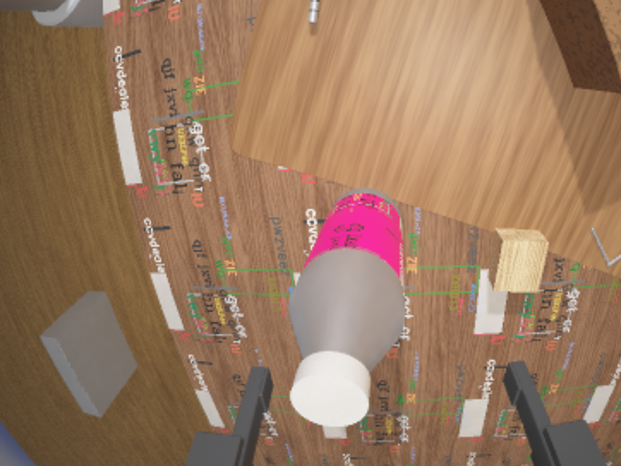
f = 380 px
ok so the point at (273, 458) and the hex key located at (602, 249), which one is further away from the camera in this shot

Depth comparison of the point at (273, 458) and the hex key located at (602, 249): the farther is the point at (273, 458).

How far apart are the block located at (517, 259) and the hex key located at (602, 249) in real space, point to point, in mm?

As the crow flies, the block located at (517, 259) to the hex key located at (602, 249) is 93 mm.

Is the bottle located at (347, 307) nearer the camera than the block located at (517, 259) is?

yep

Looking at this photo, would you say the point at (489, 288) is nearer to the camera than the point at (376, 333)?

nope

